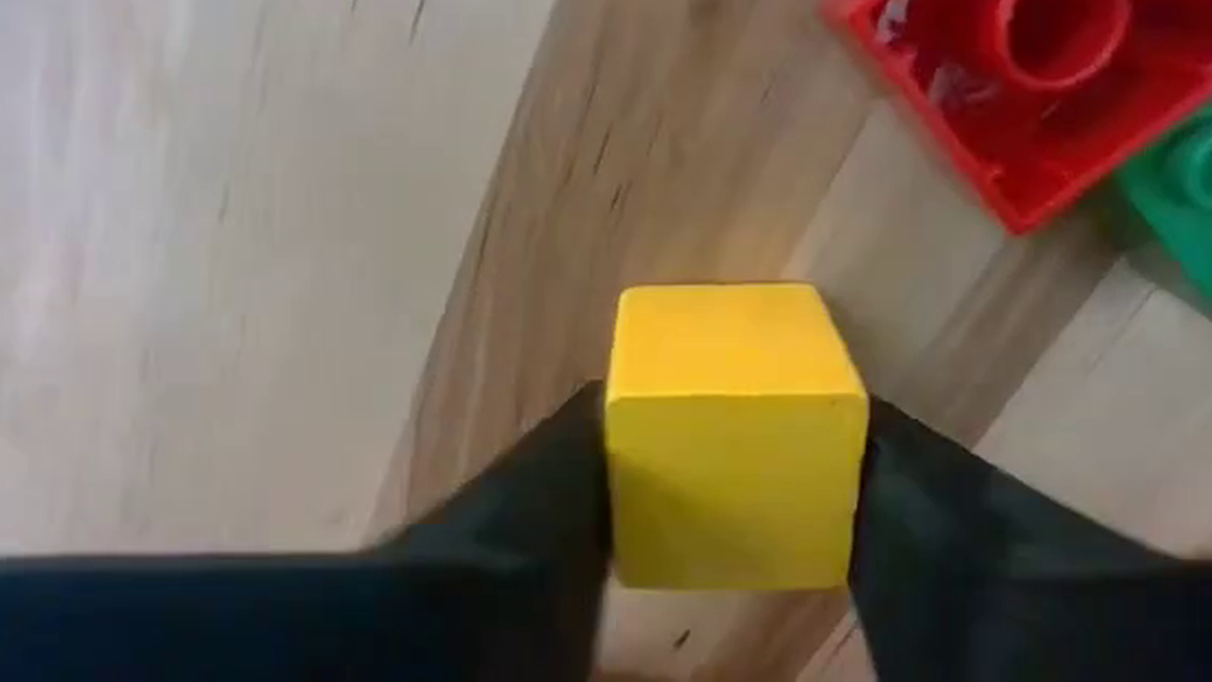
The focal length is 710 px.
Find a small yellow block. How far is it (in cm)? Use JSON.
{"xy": [737, 433], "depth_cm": 8.1}
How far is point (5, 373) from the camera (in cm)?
11.4
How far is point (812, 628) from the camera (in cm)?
13.4
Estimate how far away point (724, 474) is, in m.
0.083
